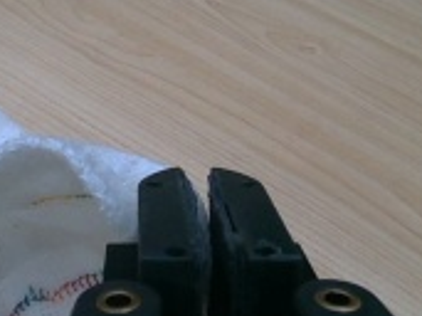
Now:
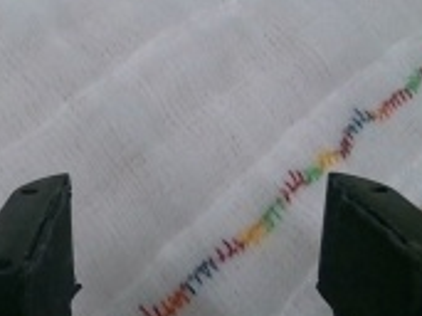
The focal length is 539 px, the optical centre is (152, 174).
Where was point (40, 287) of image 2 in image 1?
on the gripper
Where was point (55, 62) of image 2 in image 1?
out of view
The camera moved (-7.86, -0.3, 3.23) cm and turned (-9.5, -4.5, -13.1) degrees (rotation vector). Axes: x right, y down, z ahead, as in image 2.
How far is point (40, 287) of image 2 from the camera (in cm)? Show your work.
In image 1: it moves with the camera, so can't triangulate
Estimated depth ≈ 7.3 cm
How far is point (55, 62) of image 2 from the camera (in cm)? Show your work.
In image 1: out of view, so can't triangulate
Estimated depth ≈ 15.9 cm
